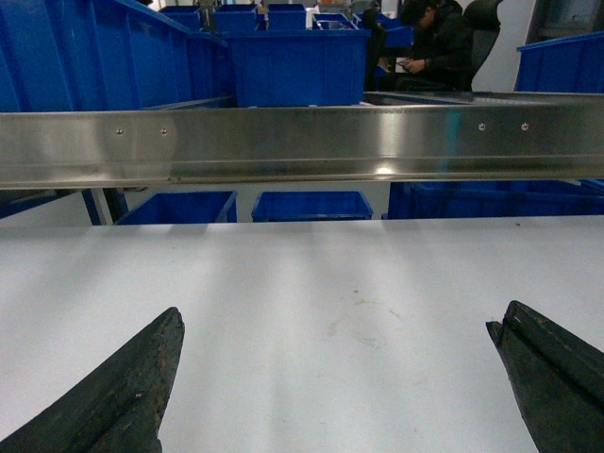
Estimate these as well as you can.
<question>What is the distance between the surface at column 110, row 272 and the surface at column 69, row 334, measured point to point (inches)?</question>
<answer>Approximately 4.3 inches</answer>
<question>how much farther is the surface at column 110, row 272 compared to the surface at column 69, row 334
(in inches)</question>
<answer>Approximately 3.7 inches</answer>
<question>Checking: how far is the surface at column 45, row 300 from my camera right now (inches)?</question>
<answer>Approximately 17.4 inches</answer>
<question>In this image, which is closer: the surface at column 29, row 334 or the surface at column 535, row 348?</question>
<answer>The surface at column 535, row 348</answer>
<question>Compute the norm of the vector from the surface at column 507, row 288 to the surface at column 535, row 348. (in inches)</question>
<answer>Approximately 16.0 inches</answer>
